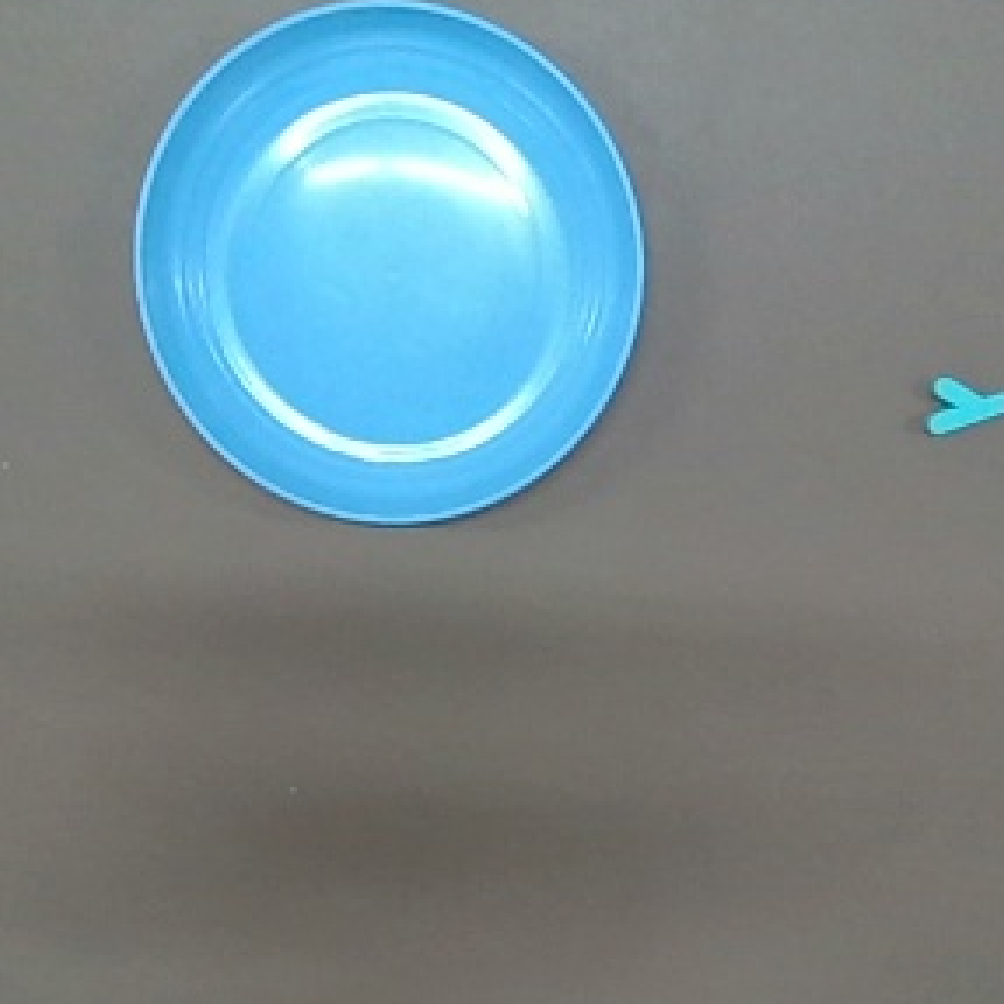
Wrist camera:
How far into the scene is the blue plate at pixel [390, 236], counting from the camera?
about 0.541 meters

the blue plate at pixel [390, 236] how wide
about 0.198 meters

